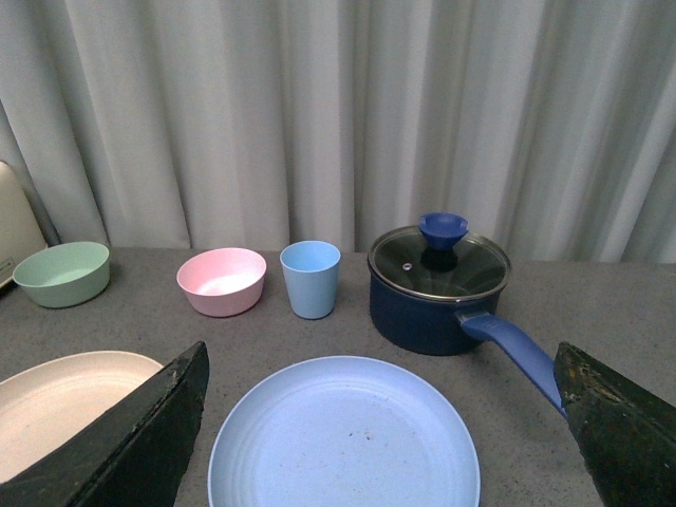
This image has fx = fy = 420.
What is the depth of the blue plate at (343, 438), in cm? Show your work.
Actual size ≈ 22.3 cm
Edges: (220, 431), (468, 431)
Apparent size = 468 − 220 = 248 px
Depth = focal length × actual size / apparent size = 420 × 22.3 / 248 = 37.8 cm
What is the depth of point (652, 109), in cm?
59.6
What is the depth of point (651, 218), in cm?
69.0
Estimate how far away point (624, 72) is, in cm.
57.0
